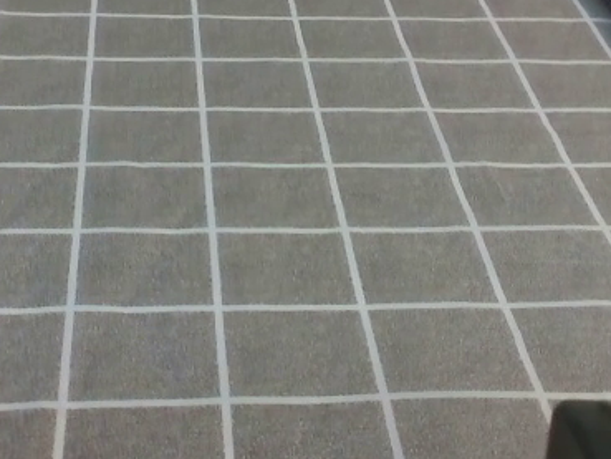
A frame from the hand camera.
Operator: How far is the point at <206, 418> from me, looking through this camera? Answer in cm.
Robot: 30.9 centimetres.
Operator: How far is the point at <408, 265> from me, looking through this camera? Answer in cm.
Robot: 37.3 centimetres.
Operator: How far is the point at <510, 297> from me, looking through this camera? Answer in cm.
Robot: 36.6 centimetres.
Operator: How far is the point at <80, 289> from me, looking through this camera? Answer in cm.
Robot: 34.6 centimetres.
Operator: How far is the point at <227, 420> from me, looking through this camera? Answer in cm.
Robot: 30.9 centimetres.
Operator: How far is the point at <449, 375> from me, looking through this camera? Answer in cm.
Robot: 33.4 centimetres.
